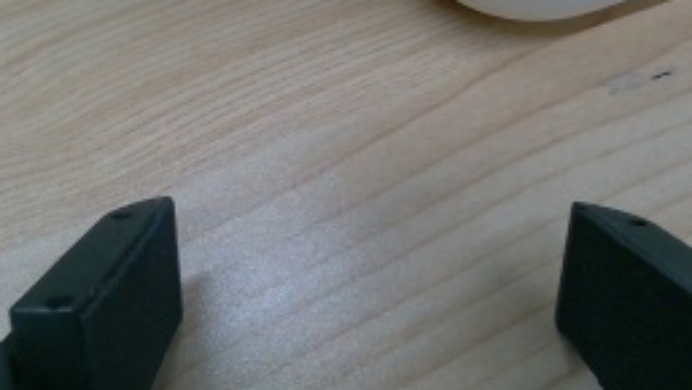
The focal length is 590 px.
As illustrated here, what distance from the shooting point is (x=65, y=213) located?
4.45 inches

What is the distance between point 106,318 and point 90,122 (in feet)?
0.236

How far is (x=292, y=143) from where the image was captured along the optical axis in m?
0.125

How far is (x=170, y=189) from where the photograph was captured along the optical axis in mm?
117

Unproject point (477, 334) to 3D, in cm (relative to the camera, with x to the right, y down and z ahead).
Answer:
(2.4, 2.5, 10.7)

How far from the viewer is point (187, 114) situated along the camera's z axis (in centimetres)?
12.7

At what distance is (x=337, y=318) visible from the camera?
4.20 inches

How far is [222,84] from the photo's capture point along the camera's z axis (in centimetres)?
13.2

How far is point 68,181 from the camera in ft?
0.382

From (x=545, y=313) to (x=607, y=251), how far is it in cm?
3.1

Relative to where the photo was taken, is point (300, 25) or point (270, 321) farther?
point (300, 25)

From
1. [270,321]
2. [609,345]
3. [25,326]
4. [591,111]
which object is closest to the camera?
[25,326]

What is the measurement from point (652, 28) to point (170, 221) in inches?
4.98

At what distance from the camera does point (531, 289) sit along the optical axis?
11.2cm

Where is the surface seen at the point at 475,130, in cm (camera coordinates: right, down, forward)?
(2.8, -1.4, 12.9)

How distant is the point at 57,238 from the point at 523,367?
90mm

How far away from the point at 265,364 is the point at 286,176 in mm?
39

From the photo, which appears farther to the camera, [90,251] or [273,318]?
[273,318]

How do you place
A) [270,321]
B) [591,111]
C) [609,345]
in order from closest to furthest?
[609,345]
[270,321]
[591,111]

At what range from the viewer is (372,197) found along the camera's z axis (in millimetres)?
119

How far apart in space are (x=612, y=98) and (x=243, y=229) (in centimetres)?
8.8

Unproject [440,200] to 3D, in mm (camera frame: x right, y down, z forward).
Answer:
(19, 1, 120)

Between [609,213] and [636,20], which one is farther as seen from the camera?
[636,20]
